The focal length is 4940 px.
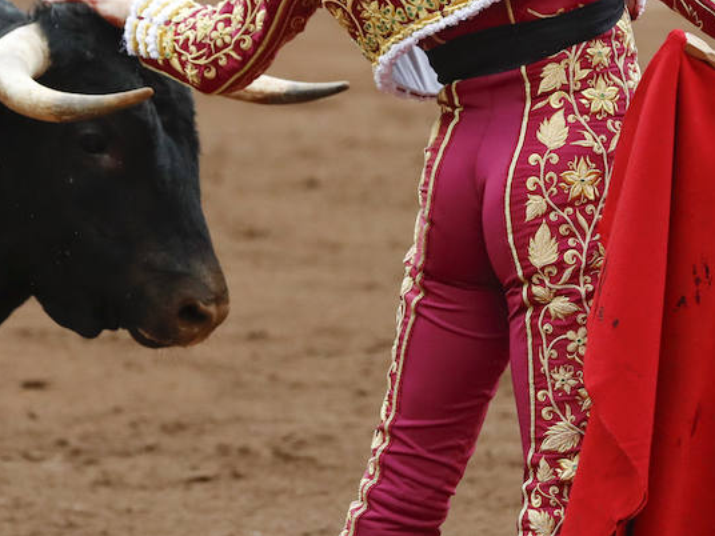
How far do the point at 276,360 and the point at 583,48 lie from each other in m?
6.43

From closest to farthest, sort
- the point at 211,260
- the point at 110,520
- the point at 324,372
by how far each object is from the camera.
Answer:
1. the point at 211,260
2. the point at 110,520
3. the point at 324,372

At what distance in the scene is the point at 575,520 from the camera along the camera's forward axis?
5.98 m

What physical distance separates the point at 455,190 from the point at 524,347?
0.70 ft

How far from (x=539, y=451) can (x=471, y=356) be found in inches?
6.1

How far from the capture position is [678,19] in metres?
20.7

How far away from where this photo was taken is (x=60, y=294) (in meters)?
7.10

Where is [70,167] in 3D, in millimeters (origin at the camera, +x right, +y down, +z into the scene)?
(-403, -141, 6910)

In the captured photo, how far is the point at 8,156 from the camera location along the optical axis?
7.02m

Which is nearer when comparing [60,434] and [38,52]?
[38,52]

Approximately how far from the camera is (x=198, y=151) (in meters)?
7.11

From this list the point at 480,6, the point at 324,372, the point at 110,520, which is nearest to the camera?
the point at 480,6

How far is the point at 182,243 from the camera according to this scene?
6915 millimetres

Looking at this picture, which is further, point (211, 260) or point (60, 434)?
point (60, 434)

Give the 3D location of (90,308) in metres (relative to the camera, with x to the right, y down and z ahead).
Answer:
(-0.38, 0.06, 7.06)

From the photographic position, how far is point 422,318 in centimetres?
623

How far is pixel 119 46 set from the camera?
696 cm

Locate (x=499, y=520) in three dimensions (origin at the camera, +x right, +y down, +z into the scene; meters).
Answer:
(0.28, 0.50, 9.82)

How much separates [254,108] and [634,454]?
1266cm

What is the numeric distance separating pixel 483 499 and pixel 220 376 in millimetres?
2164

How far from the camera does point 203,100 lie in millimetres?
18450

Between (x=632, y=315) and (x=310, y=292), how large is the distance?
25.6 ft
